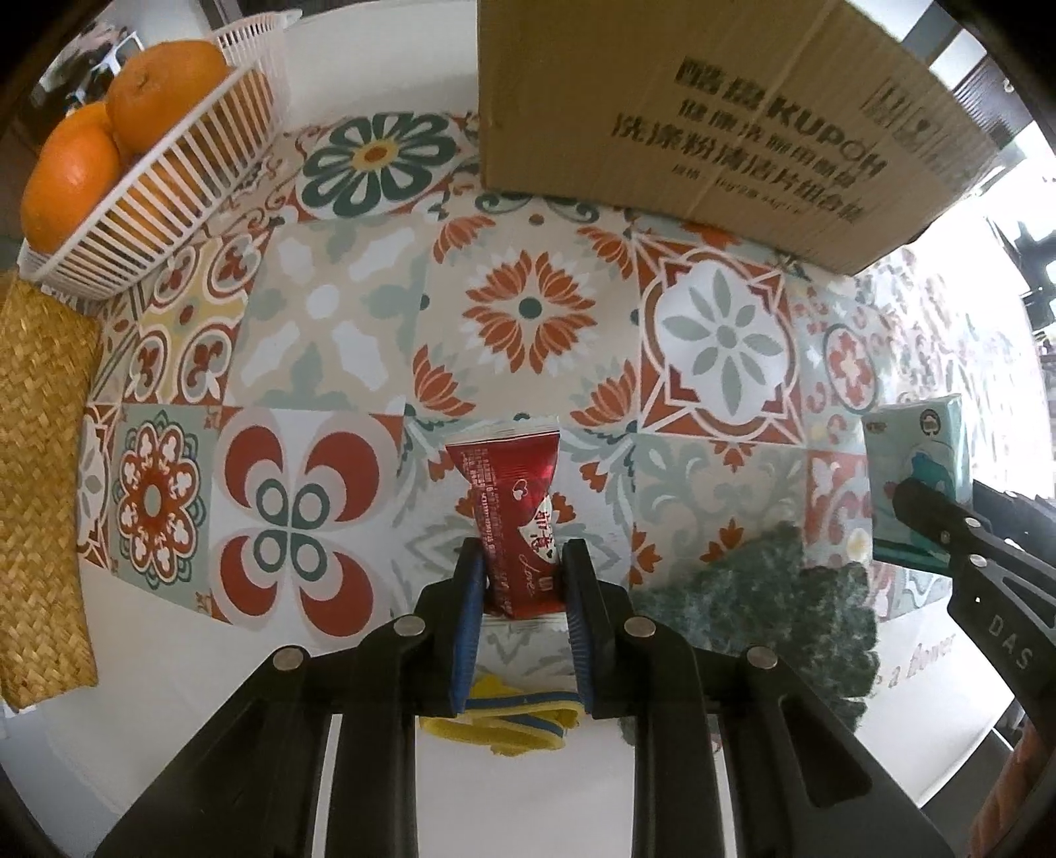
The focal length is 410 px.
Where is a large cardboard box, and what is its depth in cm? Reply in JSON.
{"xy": [808, 159], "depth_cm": 10.5}
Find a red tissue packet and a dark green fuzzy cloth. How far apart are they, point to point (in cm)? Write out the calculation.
Red tissue packet: at (507, 462), depth ≈ 11.5 cm
Dark green fuzzy cloth: at (757, 594), depth ≈ 13.0 cm
Difference across the image ≈ 10.8 cm
Depth difference = 13.0 - 11.5 = 1.5 cm
Total distance = √(difference across the image² + depth difference²) = √(10.8² + 1.5²) = 10.9 cm
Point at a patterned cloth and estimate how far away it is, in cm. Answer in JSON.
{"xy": [364, 305], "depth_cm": 16.0}
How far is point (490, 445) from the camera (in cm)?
11.8
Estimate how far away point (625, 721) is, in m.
0.126
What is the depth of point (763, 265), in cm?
17.8
